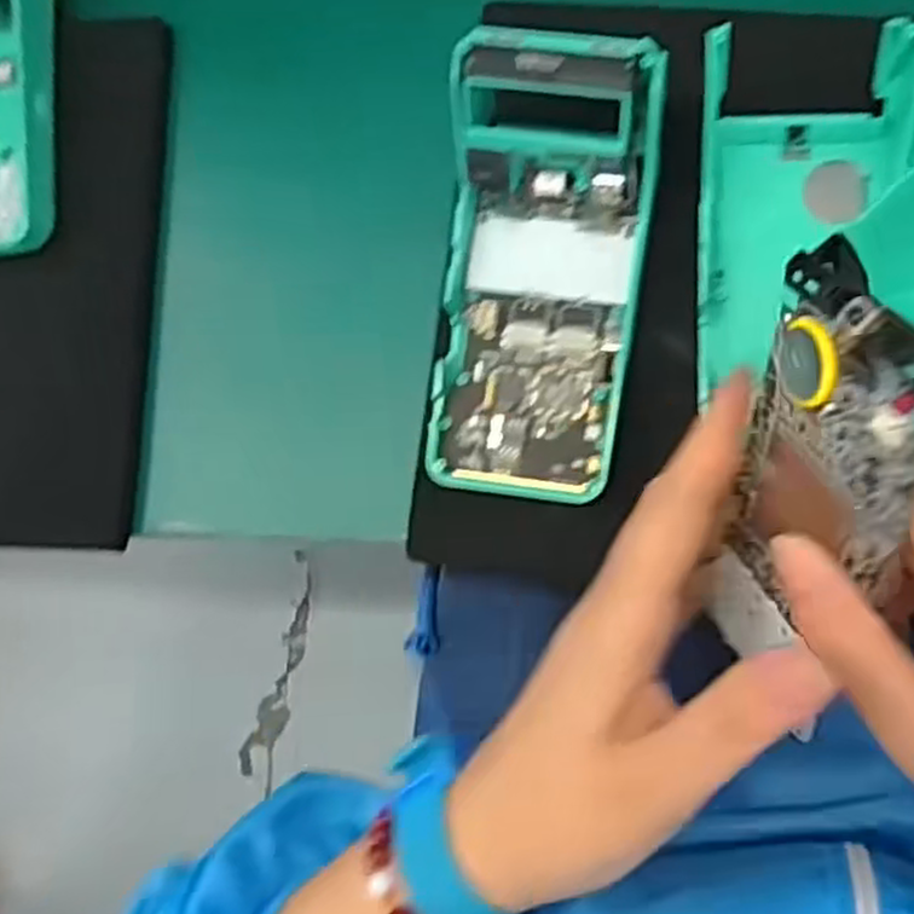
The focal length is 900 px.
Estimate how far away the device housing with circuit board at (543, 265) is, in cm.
34.7
